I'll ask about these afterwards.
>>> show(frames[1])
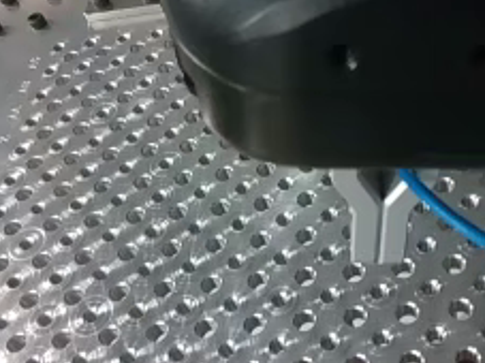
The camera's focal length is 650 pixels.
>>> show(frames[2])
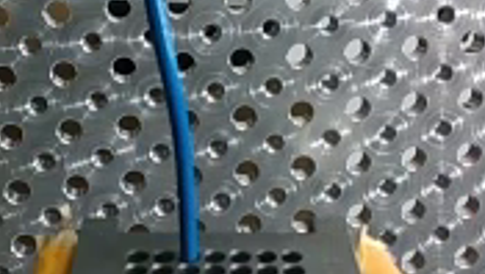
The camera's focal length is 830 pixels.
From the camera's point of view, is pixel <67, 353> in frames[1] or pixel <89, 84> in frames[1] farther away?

pixel <89, 84> in frames[1]

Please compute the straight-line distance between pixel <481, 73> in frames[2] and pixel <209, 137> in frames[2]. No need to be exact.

97 millimetres

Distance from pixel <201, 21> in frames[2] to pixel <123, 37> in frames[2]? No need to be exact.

26 millimetres

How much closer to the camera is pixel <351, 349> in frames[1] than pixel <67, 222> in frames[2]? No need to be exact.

52 millimetres

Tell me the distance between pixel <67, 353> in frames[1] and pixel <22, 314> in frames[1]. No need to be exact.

31 millimetres

